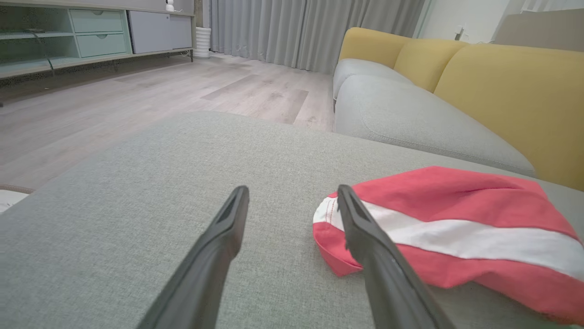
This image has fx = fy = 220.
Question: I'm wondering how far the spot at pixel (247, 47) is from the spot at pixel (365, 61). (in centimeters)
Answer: Estimated: 197.7 centimeters.

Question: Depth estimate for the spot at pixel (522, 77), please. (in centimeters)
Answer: 79.3 centimeters, roughly.

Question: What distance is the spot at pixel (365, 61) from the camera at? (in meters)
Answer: Somewhere near 2.341 meters.

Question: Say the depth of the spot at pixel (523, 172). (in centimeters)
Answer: Depth: 60.1 centimeters.

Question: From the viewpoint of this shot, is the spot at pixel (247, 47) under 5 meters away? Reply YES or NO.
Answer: YES

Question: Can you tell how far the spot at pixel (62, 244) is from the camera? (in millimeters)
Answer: Close to 187 millimeters.

